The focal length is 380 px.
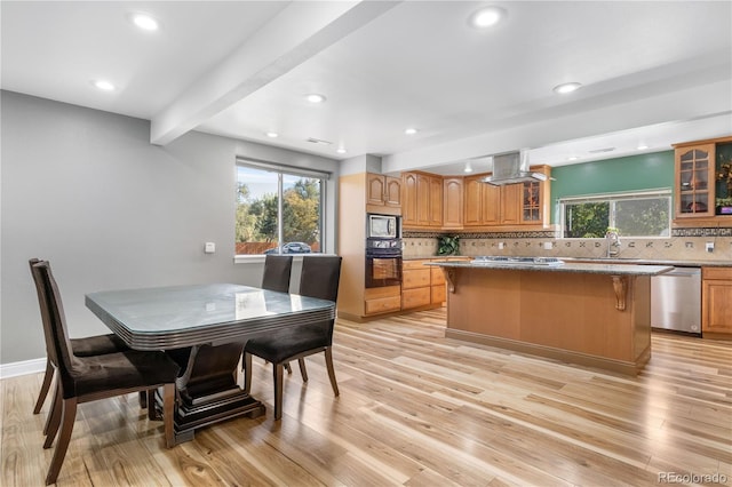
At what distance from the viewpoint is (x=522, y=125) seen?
396 cm

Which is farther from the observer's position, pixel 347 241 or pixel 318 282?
pixel 347 241

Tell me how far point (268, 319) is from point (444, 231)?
572 cm

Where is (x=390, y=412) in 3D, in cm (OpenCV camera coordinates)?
(16, 109, 244)

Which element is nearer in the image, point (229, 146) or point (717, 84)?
point (717, 84)

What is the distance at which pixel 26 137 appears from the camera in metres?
3.20

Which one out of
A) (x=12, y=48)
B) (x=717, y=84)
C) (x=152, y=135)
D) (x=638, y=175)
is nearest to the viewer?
(x=12, y=48)

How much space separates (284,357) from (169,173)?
270 cm

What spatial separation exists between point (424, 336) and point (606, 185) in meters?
3.72

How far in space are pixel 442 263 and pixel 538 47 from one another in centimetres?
233

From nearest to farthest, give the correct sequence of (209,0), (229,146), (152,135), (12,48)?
(209,0) < (12,48) < (152,135) < (229,146)

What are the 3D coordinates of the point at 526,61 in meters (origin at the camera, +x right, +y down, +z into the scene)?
(1.10, -1.25, 2.59)

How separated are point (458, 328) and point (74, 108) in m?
4.42

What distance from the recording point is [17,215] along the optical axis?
124 inches

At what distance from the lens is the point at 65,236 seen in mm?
3389

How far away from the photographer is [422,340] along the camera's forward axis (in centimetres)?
428

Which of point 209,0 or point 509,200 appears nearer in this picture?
point 209,0

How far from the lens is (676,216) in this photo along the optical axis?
15.6ft

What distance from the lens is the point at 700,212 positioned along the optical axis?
461 centimetres

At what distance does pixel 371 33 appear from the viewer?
2.26 m

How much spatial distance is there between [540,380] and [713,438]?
1063mm

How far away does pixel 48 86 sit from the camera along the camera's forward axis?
9.93ft

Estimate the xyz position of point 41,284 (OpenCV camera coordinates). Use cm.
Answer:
(-149, 19, 173)
